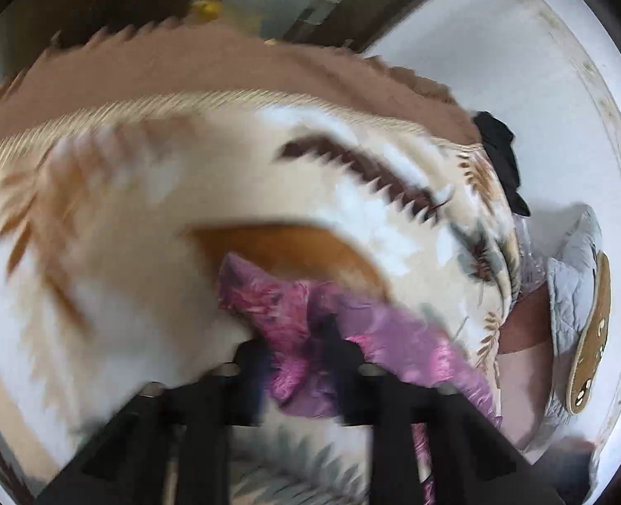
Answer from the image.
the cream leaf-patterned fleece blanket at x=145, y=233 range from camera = 9.1 centimeters
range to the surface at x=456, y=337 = 23.0 centimeters
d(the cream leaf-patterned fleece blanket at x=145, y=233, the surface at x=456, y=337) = 28.4 centimeters
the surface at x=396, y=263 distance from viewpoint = 18.5 centimeters
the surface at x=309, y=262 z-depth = 13.8 centimeters
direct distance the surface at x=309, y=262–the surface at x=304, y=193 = 4.1 centimeters
